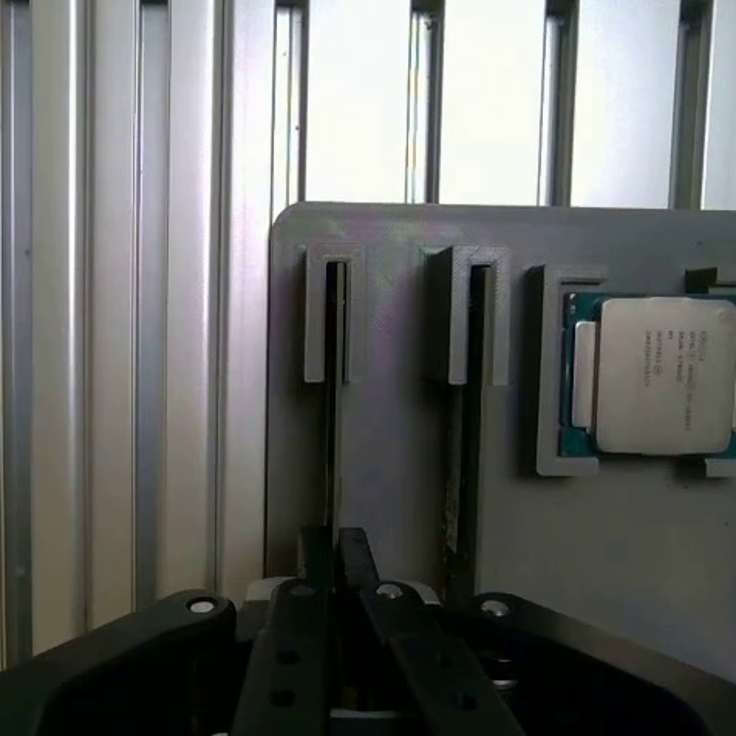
the processor chip @ (665, 364) width (real):
0.04 meters
the processor chip @ (665, 364) range from camera:
0.16 meters
